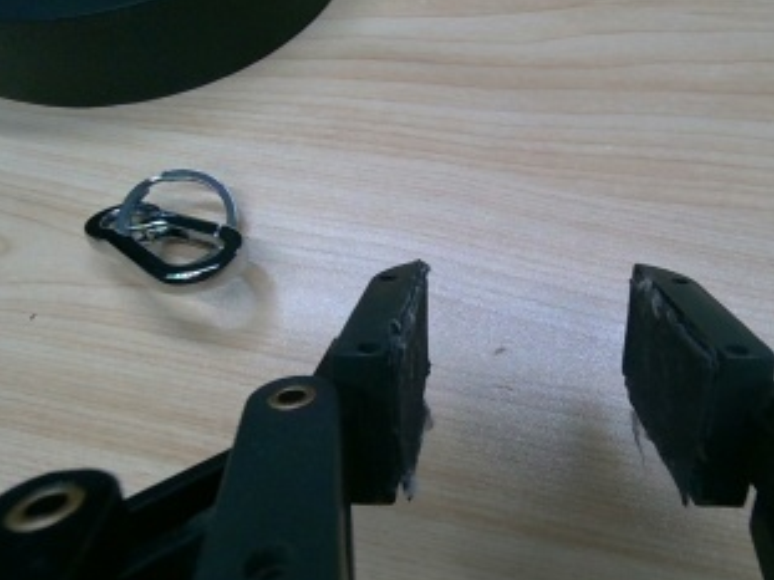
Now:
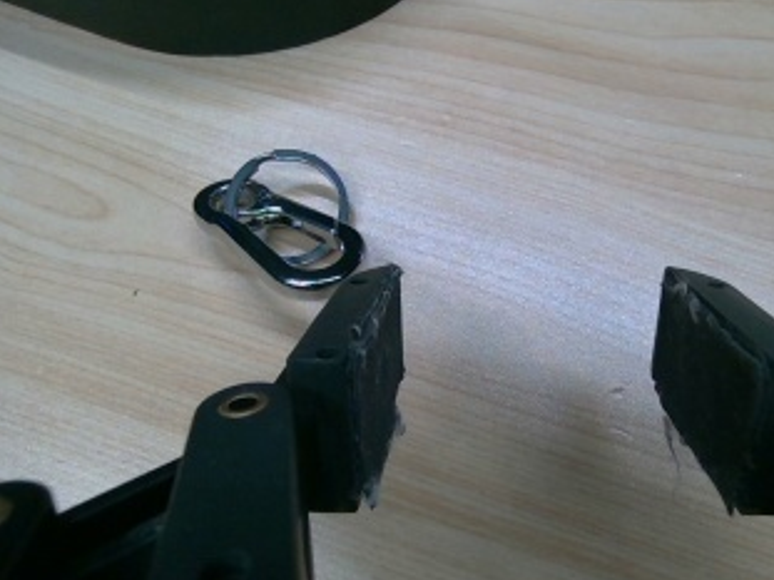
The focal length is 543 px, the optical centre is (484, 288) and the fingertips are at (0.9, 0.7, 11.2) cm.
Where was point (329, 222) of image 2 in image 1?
[213, 228]
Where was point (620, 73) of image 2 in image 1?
[493, 75]
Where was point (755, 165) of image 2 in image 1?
[623, 137]
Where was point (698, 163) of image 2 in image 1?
[569, 141]
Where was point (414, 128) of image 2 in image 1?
[301, 143]
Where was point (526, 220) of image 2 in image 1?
[406, 209]
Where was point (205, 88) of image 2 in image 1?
[107, 132]
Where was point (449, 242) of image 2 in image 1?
[334, 237]
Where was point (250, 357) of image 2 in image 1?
[141, 362]
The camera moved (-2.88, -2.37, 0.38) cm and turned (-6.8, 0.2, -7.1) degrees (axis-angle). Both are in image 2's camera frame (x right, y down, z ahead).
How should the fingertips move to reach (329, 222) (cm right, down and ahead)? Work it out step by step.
In image 1: (213, 228)
Lens distortion: small
Without the rotation = (213, 228) rotated by (6.8, -0.2, 7.1) degrees = (218, 127)
Disparity in x = 218 - 329 = -111 px
Pixels from centre = 218 - 484 = -266 px
Depth = (focal length * move right - pixels from centre * move ahead) / disparity = (543 * (-2.88) - (-266) * 0.38) / (-111) = (-1563.84 - (-101.08)) / (-111) = -1462.76 / (-111) = 13.2 cm
Right of the camera = (x - centre x) * depth / focal length = (329 - 484) * 13.2 / 543 = -3.8 cm
Down from the camera = (y - centre y) * depth / focal length = (222 - 288) * 13.2 / 543 = -1.6 cm
Offset = (right, down, depth) - fingertips = (-3.8, -1.6, 13.2) - (0.9, 0.7, 11.2) = (-4.7, -2.3, 2.0) cm
Is that point where the fingertips would close? no
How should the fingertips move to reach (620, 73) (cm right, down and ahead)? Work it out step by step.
In image 1: (493, 75)
Lens distortion: small
Without the rotation = (493, 75) rotated by (6.8, -0.2, 7.1) degrees = (523, 0)
Disparity in x = 523 - 620 = -97 px
Pixels from centre = 523 - 484 = 39 px
Depth = (focal length * move right - pixels from centre * move ahead) / disparity = (543 * (-2.88) - 39 * 0.38) / (-97) = (-1563.84 - 14.82) / (-97) = -1578.66 / (-97) = 16.3 cm
Right of the camera = (x - centre x) * depth / focal length = (620 - 484) * 16.3 / 543 = 4.1 cm
Down from the camera = (y - centre y) * depth / focal length = (73 - 288) * 16.3 / 543 = -6.5 cm
Offset = (right, down, depth) - fingertips = (4.1, -6.5, 16.3) - (0.9, 0.7, 11.2) = (3.2, -7.2, 5.1) cm
Is that point where the fingertips would close? no
